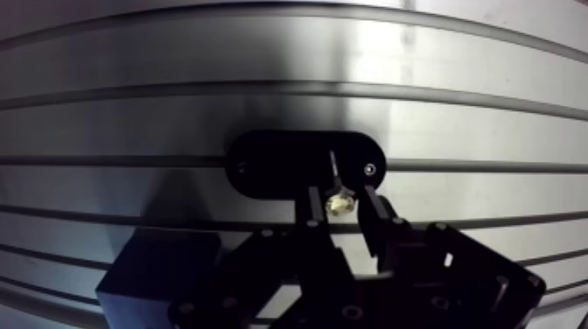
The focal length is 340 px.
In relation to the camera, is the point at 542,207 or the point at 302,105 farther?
the point at 542,207

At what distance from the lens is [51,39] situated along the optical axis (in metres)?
0.191

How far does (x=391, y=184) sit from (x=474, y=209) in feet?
0.261

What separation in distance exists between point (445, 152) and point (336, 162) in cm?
8.2

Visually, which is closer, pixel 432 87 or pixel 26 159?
pixel 432 87

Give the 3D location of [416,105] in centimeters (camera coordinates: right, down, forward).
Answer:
(8.9, -4.1, 20.6)

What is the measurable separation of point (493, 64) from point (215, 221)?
0.233 meters

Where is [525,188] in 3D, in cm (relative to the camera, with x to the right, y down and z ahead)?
(20.4, 1.7, 22.6)

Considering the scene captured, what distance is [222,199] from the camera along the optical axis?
0.234 m

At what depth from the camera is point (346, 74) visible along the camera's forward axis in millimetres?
201

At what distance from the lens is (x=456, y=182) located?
8.88 inches

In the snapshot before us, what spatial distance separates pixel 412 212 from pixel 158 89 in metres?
0.200

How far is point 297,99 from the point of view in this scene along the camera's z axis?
20.8 cm

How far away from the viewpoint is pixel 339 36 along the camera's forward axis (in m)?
0.192

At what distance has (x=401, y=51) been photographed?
0.636 ft

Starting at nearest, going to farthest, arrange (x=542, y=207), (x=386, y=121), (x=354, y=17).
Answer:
(x=354, y=17) → (x=386, y=121) → (x=542, y=207)

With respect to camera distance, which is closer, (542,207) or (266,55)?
(266,55)

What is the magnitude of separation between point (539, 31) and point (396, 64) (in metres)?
0.127

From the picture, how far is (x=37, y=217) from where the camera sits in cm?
24.5

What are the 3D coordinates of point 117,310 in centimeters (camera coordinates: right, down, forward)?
(-10.6, 9.2, 18.5)

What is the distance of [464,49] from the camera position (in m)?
0.191

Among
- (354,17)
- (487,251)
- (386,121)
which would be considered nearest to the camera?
(487,251)

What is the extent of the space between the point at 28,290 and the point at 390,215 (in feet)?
1.253
